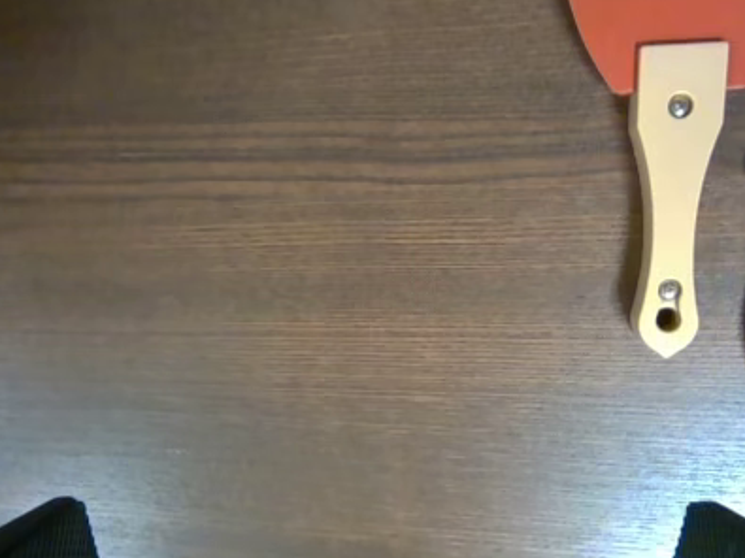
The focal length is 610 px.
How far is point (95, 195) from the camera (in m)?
0.314
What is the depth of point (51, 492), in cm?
34.4
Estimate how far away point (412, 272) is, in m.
0.294
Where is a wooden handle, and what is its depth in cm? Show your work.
Position in the image: (676, 110)
Opposite edges: (655, 348), (683, 44)
Size in pixels = sqrt((683 - 655)^2 + (348 - 44)^2) = 305 px
Real size: about 12.6 cm
Distance = focal length * real size / size in pixels = 610 * 12.6 / 305 = 25.2 cm
